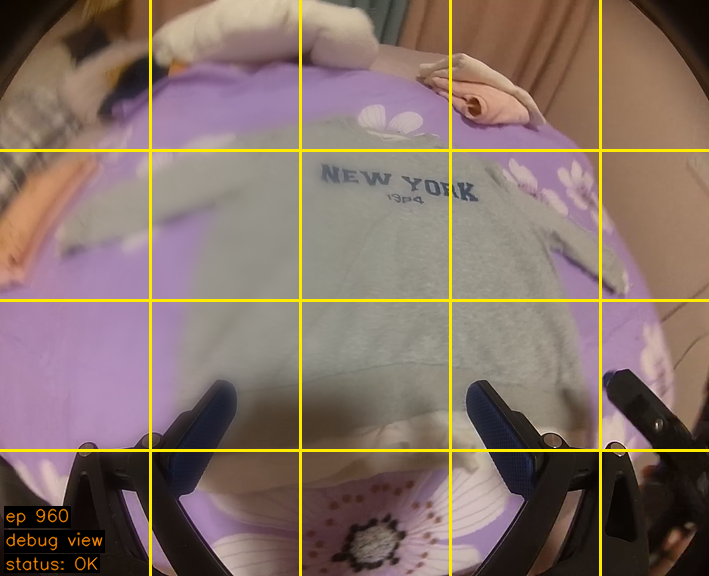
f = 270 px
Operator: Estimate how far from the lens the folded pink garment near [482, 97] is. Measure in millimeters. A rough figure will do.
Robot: Roughly 395mm.
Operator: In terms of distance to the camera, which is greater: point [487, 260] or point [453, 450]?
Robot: Probably point [487, 260].
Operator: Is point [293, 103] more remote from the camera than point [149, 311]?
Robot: yes
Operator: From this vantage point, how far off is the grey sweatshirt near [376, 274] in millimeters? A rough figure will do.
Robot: I'd say 237mm.
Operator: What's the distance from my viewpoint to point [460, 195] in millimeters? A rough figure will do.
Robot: I'd say 336mm.
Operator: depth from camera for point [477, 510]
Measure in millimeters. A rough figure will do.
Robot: Looks like 153mm.
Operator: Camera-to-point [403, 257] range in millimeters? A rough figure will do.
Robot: Maybe 253mm.
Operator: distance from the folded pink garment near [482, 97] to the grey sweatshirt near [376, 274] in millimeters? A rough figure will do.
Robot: Around 494mm.
